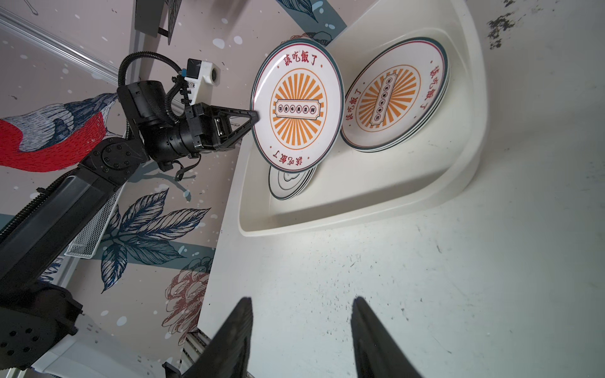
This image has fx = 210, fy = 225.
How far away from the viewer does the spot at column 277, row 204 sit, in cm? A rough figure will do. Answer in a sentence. The camera sees the spot at column 277, row 204 at a depth of 53 cm.
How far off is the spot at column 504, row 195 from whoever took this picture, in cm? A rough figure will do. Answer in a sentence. The z-distance from the camera to the spot at column 504, row 195 is 22 cm.
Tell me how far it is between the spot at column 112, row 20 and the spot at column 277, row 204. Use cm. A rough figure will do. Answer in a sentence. The distance separating the spot at column 112, row 20 and the spot at column 277, row 204 is roughly 65 cm.
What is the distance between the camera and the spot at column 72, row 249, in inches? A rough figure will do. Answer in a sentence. The depth of the spot at column 72, row 249 is 22 in.
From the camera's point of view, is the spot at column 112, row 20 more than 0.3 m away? yes
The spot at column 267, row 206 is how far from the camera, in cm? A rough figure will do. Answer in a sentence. The spot at column 267, row 206 is at a depth of 54 cm.
